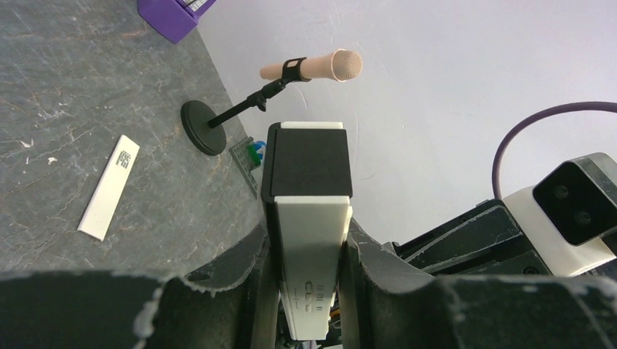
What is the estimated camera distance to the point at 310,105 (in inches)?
31.59

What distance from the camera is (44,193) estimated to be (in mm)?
307

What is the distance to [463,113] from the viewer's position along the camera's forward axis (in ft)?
2.442

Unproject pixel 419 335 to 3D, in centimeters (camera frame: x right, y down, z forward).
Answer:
(1.4, 2.2, 4.2)

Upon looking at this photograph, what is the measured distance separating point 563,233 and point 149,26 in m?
0.685

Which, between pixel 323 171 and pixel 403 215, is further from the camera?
pixel 403 215

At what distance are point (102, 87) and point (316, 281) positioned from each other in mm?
453

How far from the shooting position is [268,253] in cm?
9.2

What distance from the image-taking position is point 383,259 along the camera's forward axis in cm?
8.6

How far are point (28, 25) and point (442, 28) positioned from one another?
0.736m

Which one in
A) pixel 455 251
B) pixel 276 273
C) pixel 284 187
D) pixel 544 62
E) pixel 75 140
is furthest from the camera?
pixel 544 62

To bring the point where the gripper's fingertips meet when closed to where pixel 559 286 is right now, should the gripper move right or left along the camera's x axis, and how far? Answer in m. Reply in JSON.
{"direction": "right", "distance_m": 0.029}

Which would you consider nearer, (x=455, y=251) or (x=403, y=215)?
(x=455, y=251)

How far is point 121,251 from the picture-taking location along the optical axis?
36.0 centimetres

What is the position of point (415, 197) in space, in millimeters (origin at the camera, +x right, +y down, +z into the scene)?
(264, 59, 807)

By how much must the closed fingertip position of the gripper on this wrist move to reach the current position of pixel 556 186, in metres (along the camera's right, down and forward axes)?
(0.151, -0.012, 0.040)

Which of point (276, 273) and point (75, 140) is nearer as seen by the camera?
point (276, 273)

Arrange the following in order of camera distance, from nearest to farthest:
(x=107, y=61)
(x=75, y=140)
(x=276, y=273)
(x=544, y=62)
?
1. (x=276, y=273)
2. (x=75, y=140)
3. (x=107, y=61)
4. (x=544, y=62)

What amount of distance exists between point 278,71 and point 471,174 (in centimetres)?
52.8

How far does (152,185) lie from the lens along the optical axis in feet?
1.451

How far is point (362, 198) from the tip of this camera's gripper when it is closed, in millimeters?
694

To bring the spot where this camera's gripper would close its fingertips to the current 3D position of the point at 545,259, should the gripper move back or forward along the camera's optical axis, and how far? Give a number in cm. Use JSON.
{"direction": "forward", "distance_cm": 3.6}

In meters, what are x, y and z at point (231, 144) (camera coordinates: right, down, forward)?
(-0.185, -0.069, 0.709)

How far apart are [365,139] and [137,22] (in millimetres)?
541

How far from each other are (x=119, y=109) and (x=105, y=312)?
0.491 meters

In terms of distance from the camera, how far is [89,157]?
1.204 ft

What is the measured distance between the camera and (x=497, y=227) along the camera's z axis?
191mm
